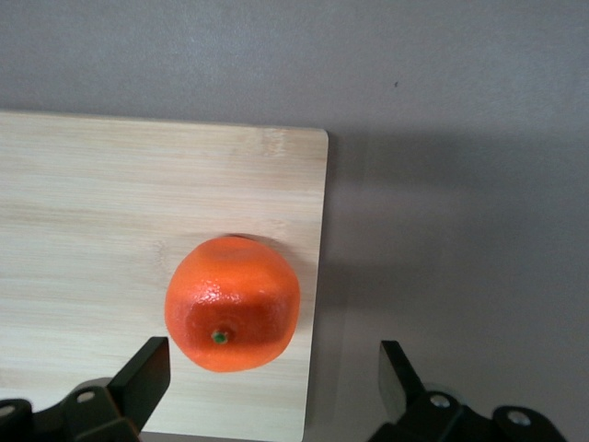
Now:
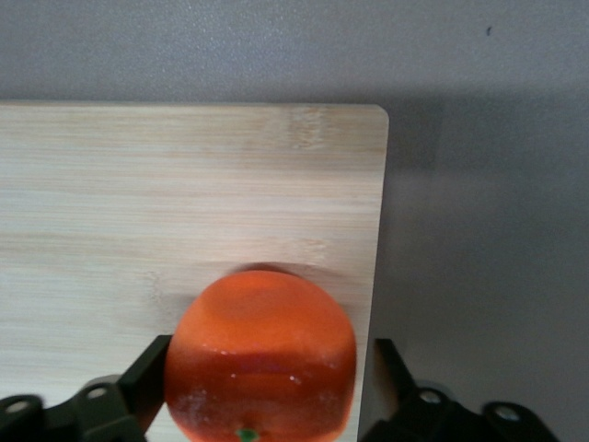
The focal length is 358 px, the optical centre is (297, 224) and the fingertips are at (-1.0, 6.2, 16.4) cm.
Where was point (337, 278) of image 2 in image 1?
[293, 249]
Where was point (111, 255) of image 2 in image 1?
[130, 227]
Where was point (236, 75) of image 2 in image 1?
[228, 104]
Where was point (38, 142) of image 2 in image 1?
[85, 143]
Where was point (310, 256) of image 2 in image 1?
[274, 232]
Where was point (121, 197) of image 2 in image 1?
[142, 184]
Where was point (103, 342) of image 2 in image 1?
[117, 296]
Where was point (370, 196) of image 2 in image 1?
[316, 190]
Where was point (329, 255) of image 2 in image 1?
[287, 232]
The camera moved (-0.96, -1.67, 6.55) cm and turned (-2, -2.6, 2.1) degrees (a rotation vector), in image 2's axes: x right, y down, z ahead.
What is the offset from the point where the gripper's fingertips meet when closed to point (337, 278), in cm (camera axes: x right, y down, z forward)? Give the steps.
In image 1: (293, 249)
Lens distortion: small
With the camera's turn undone = (293, 249) rotated by (2, 2.6, -2.1) degrees = (310, 236)
Shift in y = 236 − 278 = -42 px
Pixels from centre = 236 − 224 = 12 px
Depth = (focal length × move down − pixels from centre × move ahead) ÷ shift = (358 × (-1.67) − 12 × 6.55) ÷ (-42) = (-597.86 − 78.6) ÷ (-42) = -676.46 ÷ (-42) = 16.1 cm
Right of the camera = (x − centre x) × depth ÷ focal length = (337 − 297) × 16.1 ÷ 358 = 1.8 cm
Down from the camera = (y − centre y) × depth ÷ focal length = (278 − 224) × 16.1 ÷ 358 = 2.4 cm
Offset = (right, down, depth) − fingertips = (1.8, 2.4, 16.1) − (-1.0, 6.2, 16.4) = (2.8, -3.8, -0.3) cm
If I closed now, would that point be between the fingertips? no
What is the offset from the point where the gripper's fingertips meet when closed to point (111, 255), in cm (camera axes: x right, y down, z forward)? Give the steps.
In image 1: (130, 227)
Lens distortion: small
With the camera's turn undone = (130, 227) rotated by (2, 2.6, -2.1) degrees = (149, 220)
Shift in x = 149 − 111 = 38 px
Pixels from centre = 149 − 297 = -148 px
Depth = (focal length × move right − pixels from centre × move ahead) ÷ shift = (358 × (-0.96) − (-148) × 6.55) ÷ 38 = (-343.68 − (-969.4)) ÷ 38 = 625.72 ÷ 38 = 16.5 cm
Right of the camera = (x − centre x) × depth ÷ focal length = (111 − 297) × 16.5 ÷ 358 = -8.6 cm
Down from the camera = (y − centre y) × depth ÷ focal length = (255 − 224) × 16.5 ÷ 358 = 1.4 cm
Offset = (right, down, depth) − fingertips = (-8.6, 1.4, 16.5) − (-1.0, 6.2, 16.4) = (-7.6, -4.8, 0.1) cm
If I closed now, would that point be between the fingertips? no
